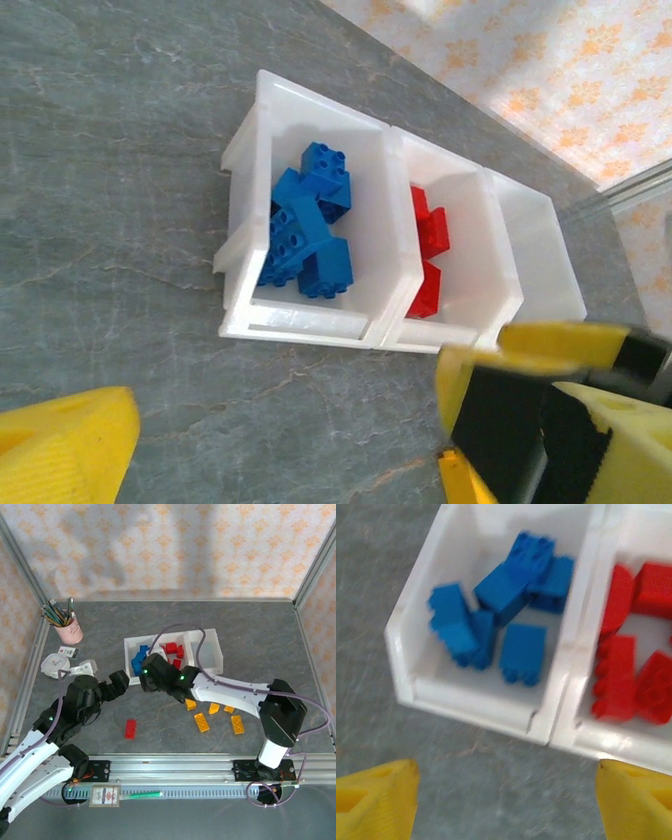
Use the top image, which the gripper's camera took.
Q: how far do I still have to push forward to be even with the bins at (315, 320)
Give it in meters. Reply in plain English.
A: The approach-axis offset between the TCP and the bins at (315, 320) is 0.162m.
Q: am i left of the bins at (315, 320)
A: no
